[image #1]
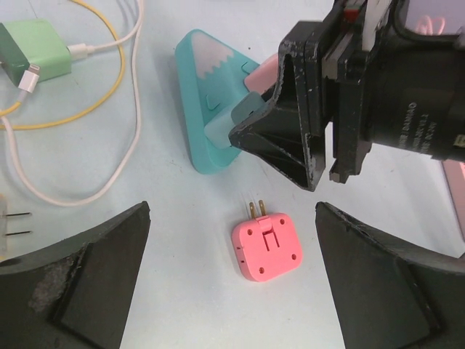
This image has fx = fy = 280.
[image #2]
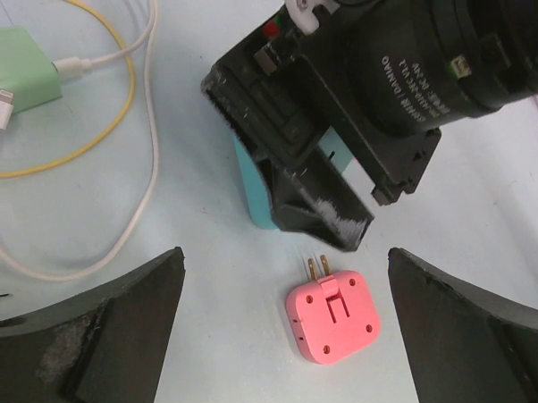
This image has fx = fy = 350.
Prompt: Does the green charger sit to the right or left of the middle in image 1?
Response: left

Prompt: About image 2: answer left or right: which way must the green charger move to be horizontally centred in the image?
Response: right

